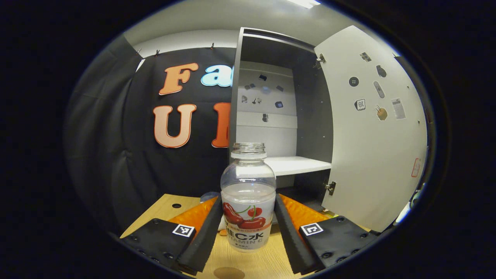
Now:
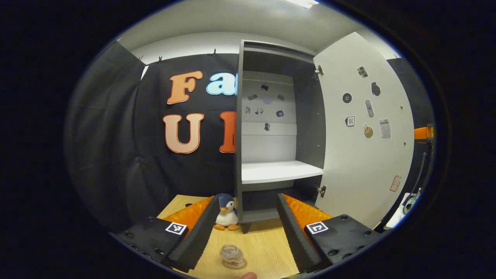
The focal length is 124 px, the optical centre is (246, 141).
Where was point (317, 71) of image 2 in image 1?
[318, 59]
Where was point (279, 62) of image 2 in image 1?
[279, 50]
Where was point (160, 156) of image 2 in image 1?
[147, 151]
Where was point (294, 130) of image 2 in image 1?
[294, 123]
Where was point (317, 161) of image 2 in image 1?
[323, 154]
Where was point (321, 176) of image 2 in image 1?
[328, 171]
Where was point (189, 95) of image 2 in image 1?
[183, 86]
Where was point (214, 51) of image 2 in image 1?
[212, 45]
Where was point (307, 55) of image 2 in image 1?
[308, 46]
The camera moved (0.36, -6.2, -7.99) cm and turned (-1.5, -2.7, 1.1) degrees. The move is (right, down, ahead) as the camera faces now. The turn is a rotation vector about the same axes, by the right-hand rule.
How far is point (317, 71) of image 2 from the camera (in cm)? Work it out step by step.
Match in image 1: (318, 59)
Lens distortion: too large to triangulate
Depth ≈ 41.8 cm
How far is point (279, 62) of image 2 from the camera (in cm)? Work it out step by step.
Match in image 1: (279, 50)
Lens distortion: too large to triangulate
Depth ≈ 49.4 cm
